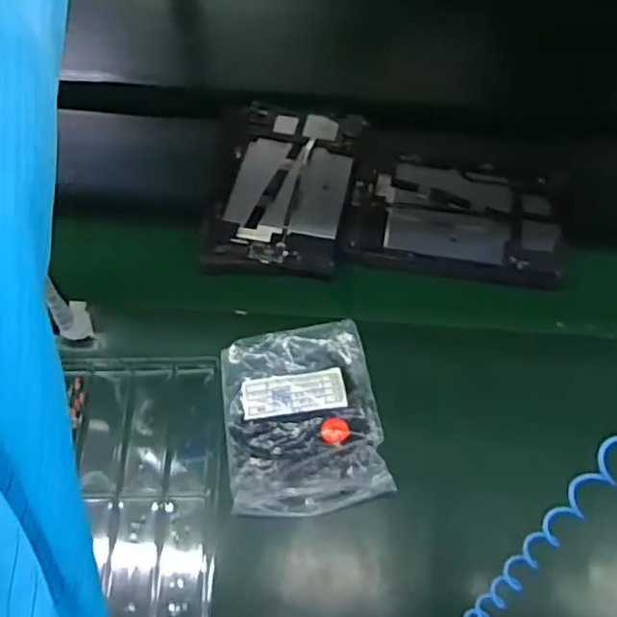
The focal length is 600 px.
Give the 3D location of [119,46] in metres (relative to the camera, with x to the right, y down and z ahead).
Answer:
(-0.333, -0.461, 1.054)

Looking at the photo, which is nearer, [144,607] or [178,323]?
[144,607]

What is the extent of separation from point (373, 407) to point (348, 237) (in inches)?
7.83

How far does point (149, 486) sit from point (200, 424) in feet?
0.238

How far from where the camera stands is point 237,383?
58.8 cm

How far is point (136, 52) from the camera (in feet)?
3.495

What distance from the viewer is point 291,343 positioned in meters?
0.592

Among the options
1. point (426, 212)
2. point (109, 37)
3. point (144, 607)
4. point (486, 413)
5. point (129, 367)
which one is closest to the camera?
point (144, 607)

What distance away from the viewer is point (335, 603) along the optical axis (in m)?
0.501

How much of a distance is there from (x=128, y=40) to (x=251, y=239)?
60.1 cm

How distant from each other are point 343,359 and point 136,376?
0.210 meters

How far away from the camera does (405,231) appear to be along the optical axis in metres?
0.680

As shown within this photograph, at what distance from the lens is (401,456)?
55.6cm

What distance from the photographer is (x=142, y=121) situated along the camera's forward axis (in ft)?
2.549

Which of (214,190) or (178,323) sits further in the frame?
(214,190)

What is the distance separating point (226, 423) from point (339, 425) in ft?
0.357

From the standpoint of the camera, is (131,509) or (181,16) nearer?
(131,509)

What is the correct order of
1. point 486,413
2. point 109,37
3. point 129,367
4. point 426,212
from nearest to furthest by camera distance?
point 486,413
point 129,367
point 426,212
point 109,37

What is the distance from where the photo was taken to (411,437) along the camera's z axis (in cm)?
56.1

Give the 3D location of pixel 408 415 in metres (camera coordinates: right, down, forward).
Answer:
(0.096, 0.102, 0.570)

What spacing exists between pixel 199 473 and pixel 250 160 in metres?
0.382

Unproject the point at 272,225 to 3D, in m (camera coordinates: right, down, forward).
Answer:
(-0.041, -0.095, 0.685)

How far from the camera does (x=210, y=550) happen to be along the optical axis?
0.519 metres
